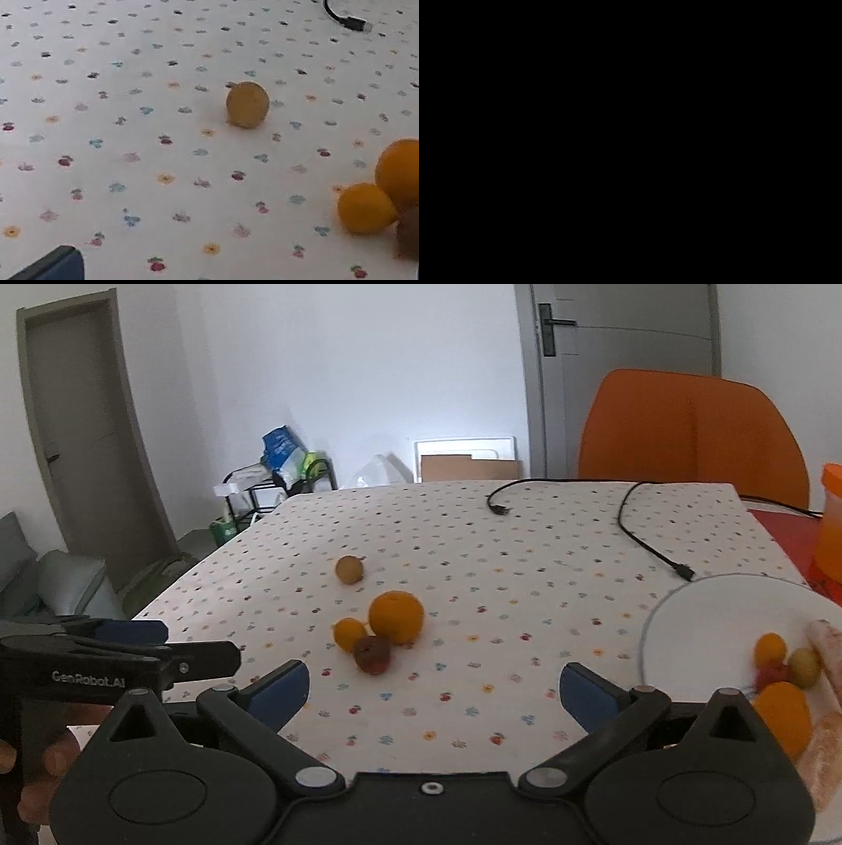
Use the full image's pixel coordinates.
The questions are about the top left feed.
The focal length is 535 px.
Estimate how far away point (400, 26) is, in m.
0.472
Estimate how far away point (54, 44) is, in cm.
35.0
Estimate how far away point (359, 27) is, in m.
0.448
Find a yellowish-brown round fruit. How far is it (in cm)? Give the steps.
Location: (247, 106)
Edges: (247, 81), (247, 129)
Span in pixels = 129 - 81 = 48 px
Actual span ≈ 2.7 cm
Distance = focal length · actual span / span in pixels = 535 · 2.7 / 48 = 30.1 cm
